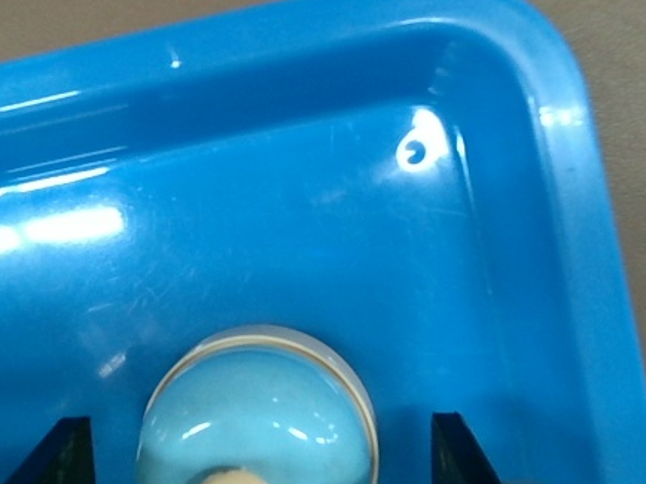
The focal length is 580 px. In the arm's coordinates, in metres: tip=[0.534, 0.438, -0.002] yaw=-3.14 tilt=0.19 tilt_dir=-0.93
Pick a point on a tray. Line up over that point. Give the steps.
Tray: at (357, 167)
Going straight down, the gripper lands at: (261, 425)
Gap right in the picture ~ 0.028 m
Gap up in the picture ~ 0.072 m
Picture right, in the arm's axes = (cos(yaw), sin(yaw)) = (cos(-3.14), sin(-3.14)) = (-1.000, -0.002)
Picture up, in the arm's axes = (-sin(yaw), cos(yaw)) = (0.002, -1.000)
Move = gap right * picture right + gap up * picture up = 0.028 * (-1.000, -0.002) + 0.072 * (0.002, -1.000) = (-0.028, -0.072) m
New position = tip + move = (0.534, 0.438) + (-0.028, -0.072) = (0.506, 0.366) m
Length of the move = sqrt((-0.028)**2 + (-0.072)**2) = 0.077 m
Lined up to begin with (within 0.02 m)? 0.077 >= 0.02, so no
